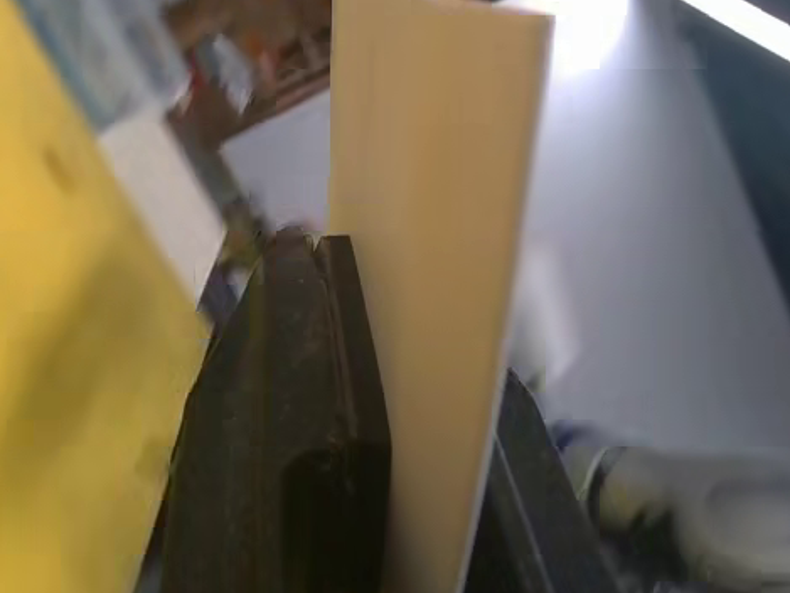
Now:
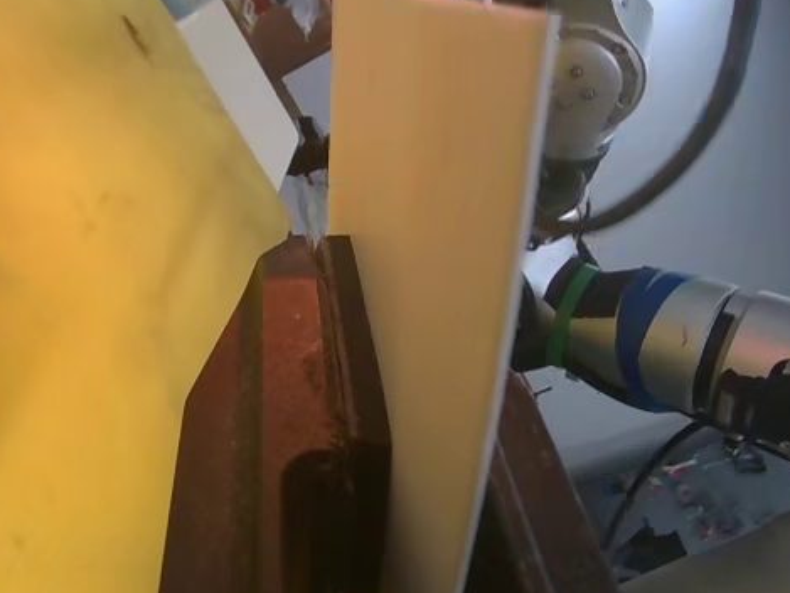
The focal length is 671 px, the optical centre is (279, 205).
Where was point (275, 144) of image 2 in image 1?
[197, 248]
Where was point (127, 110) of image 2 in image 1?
[37, 250]
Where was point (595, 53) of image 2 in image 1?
hidden
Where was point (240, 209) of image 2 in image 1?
[153, 334]
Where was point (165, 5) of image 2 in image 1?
[88, 121]
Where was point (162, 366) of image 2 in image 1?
[57, 535]
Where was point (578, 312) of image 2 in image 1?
hidden
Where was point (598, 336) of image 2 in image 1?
hidden
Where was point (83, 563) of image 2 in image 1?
out of view
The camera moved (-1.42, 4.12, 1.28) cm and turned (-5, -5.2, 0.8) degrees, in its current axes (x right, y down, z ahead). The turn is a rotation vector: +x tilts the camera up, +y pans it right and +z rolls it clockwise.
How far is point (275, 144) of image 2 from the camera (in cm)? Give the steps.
Same point in image 1: (197, 248)
Lens distortion: small
With the camera's turn undone = (197, 248) rotated by (5, 5.2, -0.8) degrees = (259, 190)
Shift in y = 190 - 144 = 46 px
Pixels from centre = 190 - 205 = -15 px
Depth = (focal length * move down - pixels from centre * move ahead) / shift = (671 * 4.12 - (-15) * 1.28) / 46 = (2764.52 - (-19.2)) / 46 = 2783.72 / 46 = 60.5 cm
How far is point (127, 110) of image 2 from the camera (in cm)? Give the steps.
Same point in image 1: (37, 250)
Lens distortion: small
With the camera's turn undone = (37, 250) rotated by (5, 5.2, -0.8) degrees = (105, 194)
Shift in y = 194 - 110 = 84 px
Pixels from centre = 194 - 205 = -11 px
Depth = (focal length * move down - pixels from centre * move ahead) / shift = (671 * 4.12 - (-11) * 1.28) / 84 = (2764.52 - (-14.08)) / 84 = 2778.6 / 84 = 33.1 cm
